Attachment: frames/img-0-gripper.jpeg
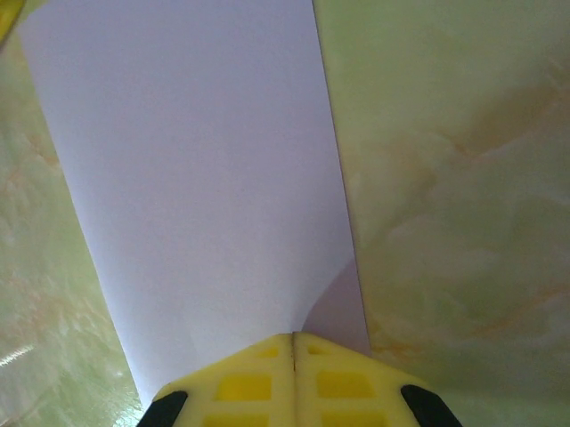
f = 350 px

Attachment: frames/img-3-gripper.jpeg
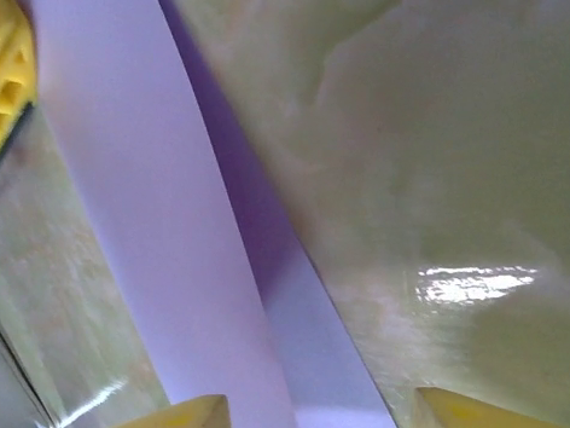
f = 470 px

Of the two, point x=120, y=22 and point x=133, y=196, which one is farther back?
Point x=133, y=196.

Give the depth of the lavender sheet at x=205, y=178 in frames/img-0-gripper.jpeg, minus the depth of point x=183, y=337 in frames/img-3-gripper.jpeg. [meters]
-0.091 m.

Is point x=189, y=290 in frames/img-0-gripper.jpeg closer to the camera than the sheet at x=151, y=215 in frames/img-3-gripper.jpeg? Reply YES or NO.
YES.

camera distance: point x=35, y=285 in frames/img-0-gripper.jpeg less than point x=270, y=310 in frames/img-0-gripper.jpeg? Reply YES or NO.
NO.

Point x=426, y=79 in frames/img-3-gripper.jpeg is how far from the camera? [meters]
0.076 m.

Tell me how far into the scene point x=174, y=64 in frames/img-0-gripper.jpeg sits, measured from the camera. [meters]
0.089 m.

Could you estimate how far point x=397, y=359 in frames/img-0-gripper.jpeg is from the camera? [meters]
0.080 m.

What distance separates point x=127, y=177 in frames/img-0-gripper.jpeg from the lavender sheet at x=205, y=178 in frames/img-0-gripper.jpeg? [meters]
0.034 m.

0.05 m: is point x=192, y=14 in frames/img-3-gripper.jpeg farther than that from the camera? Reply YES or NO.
YES.

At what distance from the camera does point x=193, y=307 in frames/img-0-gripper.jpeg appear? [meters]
0.113 m.

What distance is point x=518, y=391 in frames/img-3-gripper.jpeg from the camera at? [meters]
0.088 m.

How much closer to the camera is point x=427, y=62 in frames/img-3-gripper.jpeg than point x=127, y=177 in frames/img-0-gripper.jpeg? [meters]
0.037 m.

